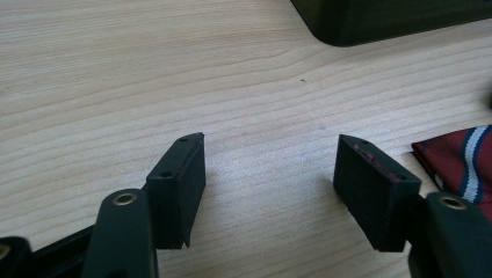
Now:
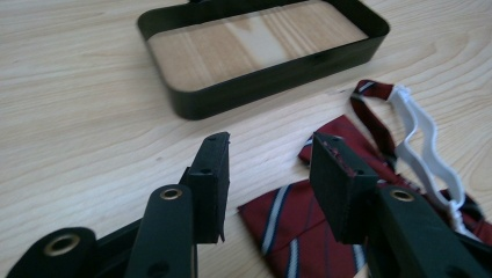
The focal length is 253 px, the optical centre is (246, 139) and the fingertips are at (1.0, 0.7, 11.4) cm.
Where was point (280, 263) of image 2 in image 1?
out of view
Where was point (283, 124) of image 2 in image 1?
[455, 62]
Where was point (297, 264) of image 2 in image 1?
out of view
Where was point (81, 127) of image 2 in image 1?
[213, 41]
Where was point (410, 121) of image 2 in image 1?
out of view
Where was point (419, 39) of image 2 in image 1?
out of view
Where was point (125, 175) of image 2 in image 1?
[265, 92]
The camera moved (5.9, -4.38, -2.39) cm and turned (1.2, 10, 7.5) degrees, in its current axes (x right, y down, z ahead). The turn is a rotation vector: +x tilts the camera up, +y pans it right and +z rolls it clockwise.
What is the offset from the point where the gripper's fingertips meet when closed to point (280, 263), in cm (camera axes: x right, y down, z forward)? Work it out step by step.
Match in image 1: out of view, so can't triangulate
Depth ≈ 13.0 cm
Right of the camera = (x - centre x) × depth / focal length = (280 - 246) × 13.0 / 253 = 1.7 cm
Down from the camera = (y - centre y) × depth / focal length = (263 - 139) × 13.0 / 253 = 6.4 cm
Offset = (right, down, depth) - fingertips = (1.7, 6.4, 13.0) - (1.0, 0.7, 11.4) = (0.7, 5.7, 1.6) cm
Between the fingers? no
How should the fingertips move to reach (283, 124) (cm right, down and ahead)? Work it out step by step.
Match in image 1: (455, 62)
Lens distortion: small
Without the rotation = (455, 62) rotated by (-1.2, -10, -7.5) degrees = (379, 55)
Disparity in x = 379 - 283 = 96 px
Pixels from centre = 379 - 246 = 133 px
Depth = (focal length × move right - pixels from centre × move ahead) / disparity = (253 × 5.9 - 133 × (-2.39)) / 96 = (1492.7 - (-317.87)) / 96 = 1810.57 / 96 = 18.9 cm
Right of the camera = (x - centre x) × depth / focal length = (283 - 246) × 18.9 / 253 = 2.8 cm
Down from the camera = (y - centre y) × depth / focal length = (124 - 139) × 18.9 / 253 = -1.1 cm
Offset = (right, down, depth) - fingertips = (2.8, -1.1, 18.9) - (1.0, 0.7, 11.4) = (1.8, -1.8, 7.5) cm
Between the fingers? no
